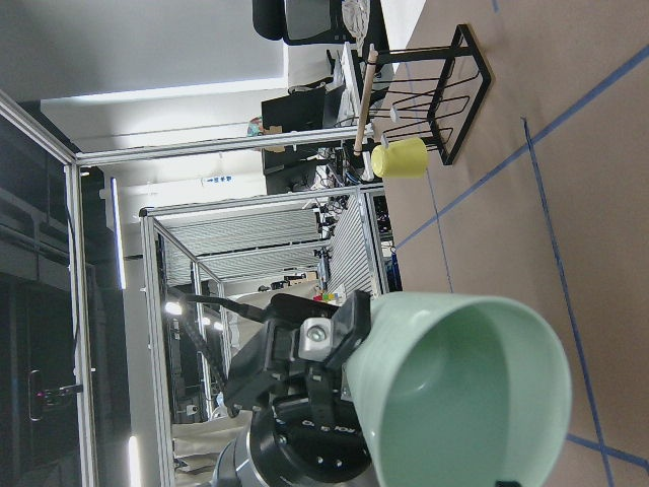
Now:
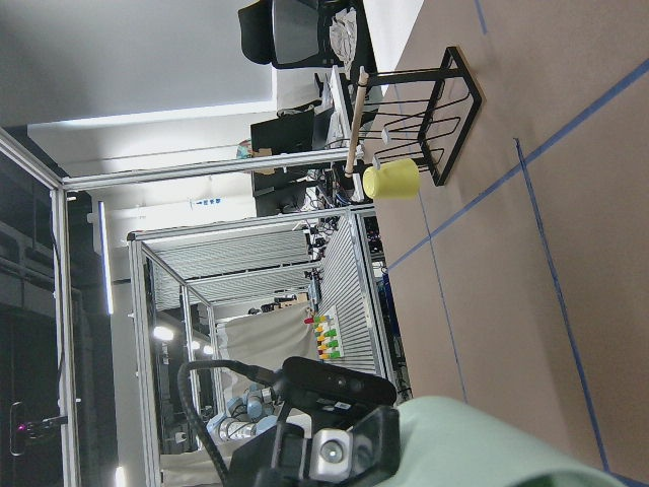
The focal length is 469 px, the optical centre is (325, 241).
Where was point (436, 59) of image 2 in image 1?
[447, 37]
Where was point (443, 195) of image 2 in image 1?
[451, 174]
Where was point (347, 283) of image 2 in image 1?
[355, 262]
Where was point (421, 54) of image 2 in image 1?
[432, 32]
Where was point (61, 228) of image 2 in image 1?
[75, 203]
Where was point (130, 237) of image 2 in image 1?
[142, 213]
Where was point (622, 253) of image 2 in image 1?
[623, 233]
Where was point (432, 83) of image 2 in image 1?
[442, 62]
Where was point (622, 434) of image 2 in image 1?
[616, 410]
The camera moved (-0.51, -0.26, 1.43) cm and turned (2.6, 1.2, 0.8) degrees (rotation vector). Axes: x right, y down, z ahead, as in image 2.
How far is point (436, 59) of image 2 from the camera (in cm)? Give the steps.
In image 1: (447, 37)
Lens distortion: small
Without the rotation = (447, 37) rotated by (-2.6, -1.2, -0.8) degrees = (432, 61)
Disparity in x = 432 - 436 = -4 px, too small to triangulate
Depth ≈ 86.6 cm
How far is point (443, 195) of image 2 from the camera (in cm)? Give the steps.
In image 1: (451, 174)
Lens distortion: small
Without the rotation = (451, 174) rotated by (-2.6, -1.2, -0.8) degrees = (439, 194)
Disparity in x = 439 - 443 = -4 px, too small to triangulate
Depth ≈ 91.9 cm
